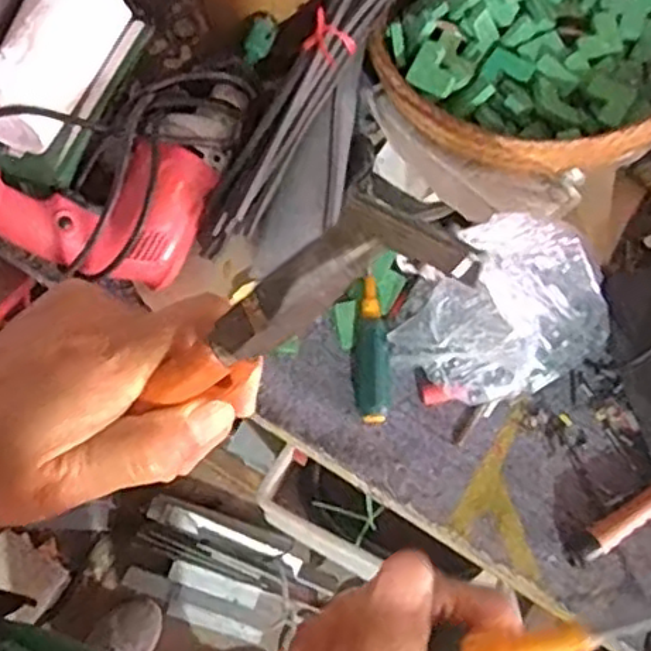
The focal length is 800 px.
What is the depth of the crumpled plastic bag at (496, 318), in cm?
66.5
